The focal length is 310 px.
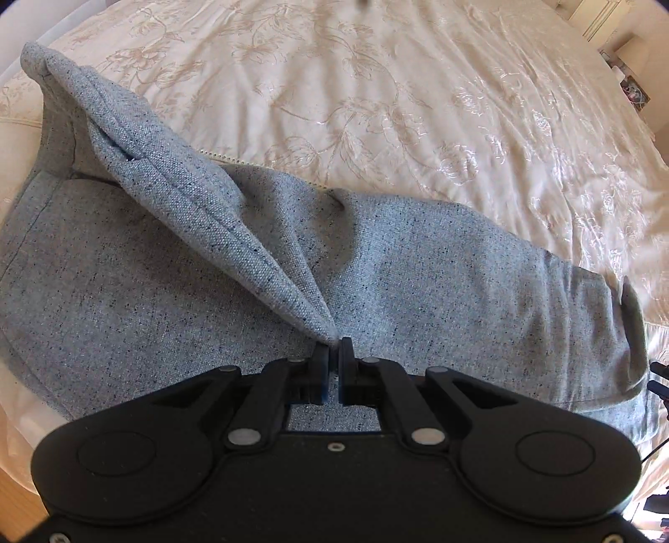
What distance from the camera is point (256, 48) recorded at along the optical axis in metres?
0.31

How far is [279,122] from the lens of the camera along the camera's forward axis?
10.73 inches

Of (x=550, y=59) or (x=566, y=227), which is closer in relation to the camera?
(x=566, y=227)

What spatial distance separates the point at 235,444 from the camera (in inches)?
2.21

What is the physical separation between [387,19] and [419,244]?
463 millimetres

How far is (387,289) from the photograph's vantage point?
21.8 cm

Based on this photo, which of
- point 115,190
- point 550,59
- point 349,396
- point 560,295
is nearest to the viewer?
point 349,396

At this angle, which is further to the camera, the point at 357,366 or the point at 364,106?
the point at 364,106

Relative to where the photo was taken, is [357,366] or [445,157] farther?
[445,157]

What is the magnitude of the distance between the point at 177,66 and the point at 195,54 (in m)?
0.03

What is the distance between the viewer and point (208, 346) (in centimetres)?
18.3

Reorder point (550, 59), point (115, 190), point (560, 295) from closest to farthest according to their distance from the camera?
point (115, 190) < point (560, 295) < point (550, 59)

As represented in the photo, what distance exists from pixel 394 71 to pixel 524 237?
268 millimetres

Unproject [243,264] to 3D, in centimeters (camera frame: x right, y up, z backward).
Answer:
(-4.8, 0.5, -15.0)

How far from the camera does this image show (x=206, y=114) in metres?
0.26

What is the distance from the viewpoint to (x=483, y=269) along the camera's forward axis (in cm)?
23.9

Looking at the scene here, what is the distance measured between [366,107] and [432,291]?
0.699ft

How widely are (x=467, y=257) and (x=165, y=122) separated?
0.31 m

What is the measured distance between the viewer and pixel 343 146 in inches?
10.91

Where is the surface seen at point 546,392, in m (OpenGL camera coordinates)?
(0.187, -0.107, -0.221)

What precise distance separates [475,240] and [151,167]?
0.793 ft

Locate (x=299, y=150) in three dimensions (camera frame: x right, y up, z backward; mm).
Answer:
(-37, 114, -265)

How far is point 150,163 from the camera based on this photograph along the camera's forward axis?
13.1cm
